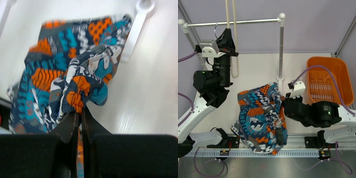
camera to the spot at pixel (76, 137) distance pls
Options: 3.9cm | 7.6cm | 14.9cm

7.6cm

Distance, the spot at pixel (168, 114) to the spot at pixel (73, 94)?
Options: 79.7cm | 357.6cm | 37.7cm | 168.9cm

37.7cm

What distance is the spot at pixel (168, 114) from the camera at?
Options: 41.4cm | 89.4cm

41.4cm

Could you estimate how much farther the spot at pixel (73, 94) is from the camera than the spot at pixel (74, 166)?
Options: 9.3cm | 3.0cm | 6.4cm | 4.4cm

6.4cm

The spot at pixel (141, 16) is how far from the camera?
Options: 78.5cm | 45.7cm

45.7cm

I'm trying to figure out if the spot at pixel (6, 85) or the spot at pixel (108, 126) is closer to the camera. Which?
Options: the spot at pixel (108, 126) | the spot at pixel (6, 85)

the spot at pixel (108, 126)

